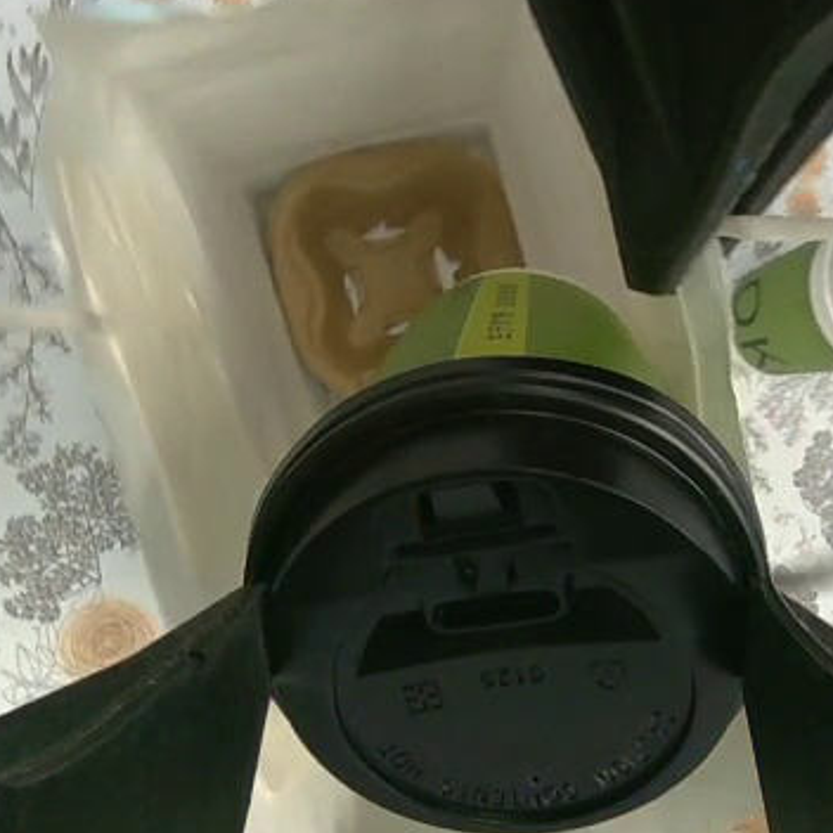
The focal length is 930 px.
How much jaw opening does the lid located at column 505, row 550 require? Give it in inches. ~2.9 in
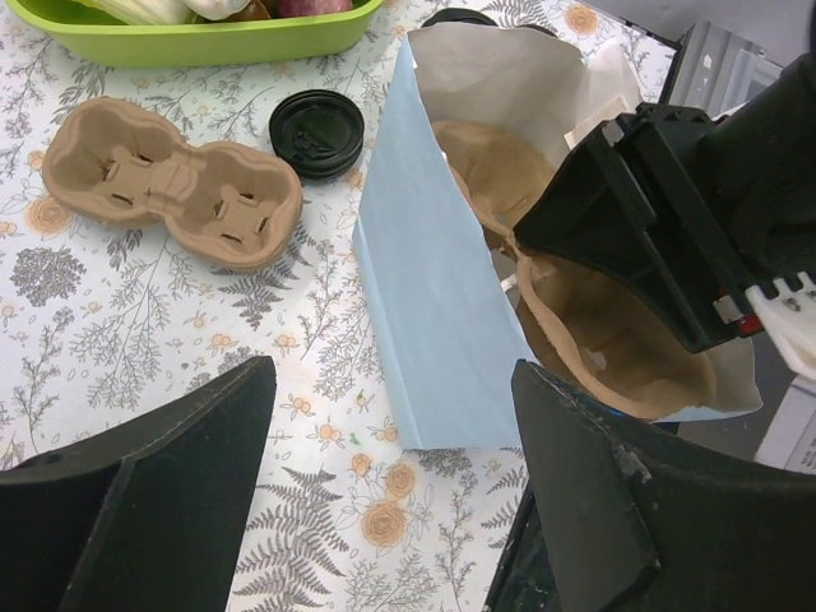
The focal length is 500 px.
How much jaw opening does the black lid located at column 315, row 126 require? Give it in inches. ~3.6 in
